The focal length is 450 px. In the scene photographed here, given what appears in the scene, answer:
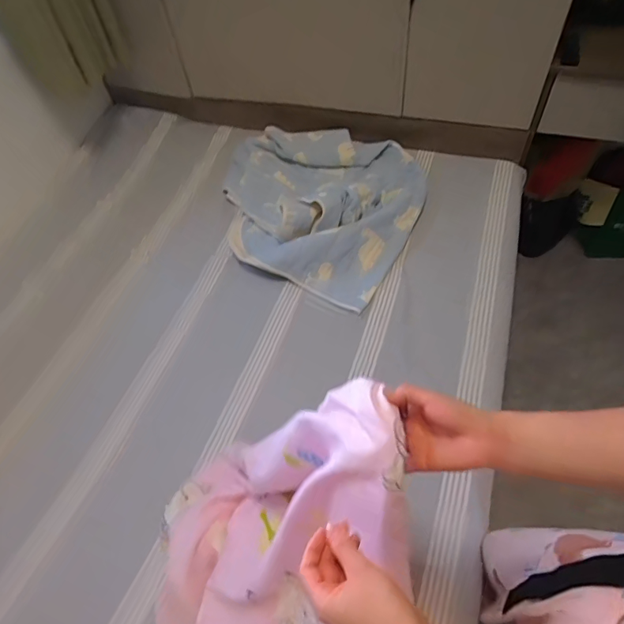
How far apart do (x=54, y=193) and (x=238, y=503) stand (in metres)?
0.948

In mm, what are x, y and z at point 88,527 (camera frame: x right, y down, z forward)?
(-557, 536, 1111)

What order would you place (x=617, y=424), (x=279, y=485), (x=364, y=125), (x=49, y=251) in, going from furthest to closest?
1. (x=364, y=125)
2. (x=49, y=251)
3. (x=279, y=485)
4. (x=617, y=424)

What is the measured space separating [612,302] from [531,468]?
4.981ft

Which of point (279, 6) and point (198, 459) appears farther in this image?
point (279, 6)

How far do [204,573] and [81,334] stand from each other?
0.770m

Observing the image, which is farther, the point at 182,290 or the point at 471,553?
the point at 182,290

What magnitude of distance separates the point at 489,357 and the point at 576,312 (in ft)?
2.192

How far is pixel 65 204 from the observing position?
119.4cm

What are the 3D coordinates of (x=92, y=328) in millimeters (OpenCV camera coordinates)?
(-615, 45, 1248)

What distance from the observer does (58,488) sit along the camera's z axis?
1.119 meters

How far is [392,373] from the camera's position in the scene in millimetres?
1152

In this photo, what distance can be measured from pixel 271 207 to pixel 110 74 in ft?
2.258

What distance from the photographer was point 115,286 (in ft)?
4.111

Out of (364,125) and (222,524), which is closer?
(222,524)

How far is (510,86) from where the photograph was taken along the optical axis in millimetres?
1205

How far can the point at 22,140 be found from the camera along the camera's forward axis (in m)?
1.156

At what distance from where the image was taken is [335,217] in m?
1.105

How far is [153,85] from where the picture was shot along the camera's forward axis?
1.452m

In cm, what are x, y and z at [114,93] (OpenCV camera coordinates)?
(-65.2, -72.0, 147.2)

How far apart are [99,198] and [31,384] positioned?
0.535 meters

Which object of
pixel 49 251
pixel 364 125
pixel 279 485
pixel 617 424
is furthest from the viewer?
pixel 364 125

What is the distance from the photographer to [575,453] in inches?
14.99
